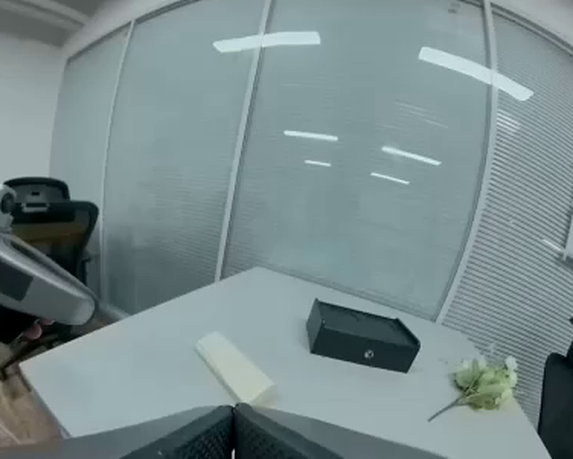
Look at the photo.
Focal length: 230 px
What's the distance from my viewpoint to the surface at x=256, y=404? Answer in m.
Roughly 0.27 metres
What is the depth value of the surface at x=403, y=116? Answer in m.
Roughly 1.04 metres
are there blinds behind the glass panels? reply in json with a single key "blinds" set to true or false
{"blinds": true}
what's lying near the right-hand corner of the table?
a sprig of pale flowers
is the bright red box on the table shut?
the box is black, not red
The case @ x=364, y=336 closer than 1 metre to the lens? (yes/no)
Yes
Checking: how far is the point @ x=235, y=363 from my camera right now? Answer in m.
Roughly 0.33 metres
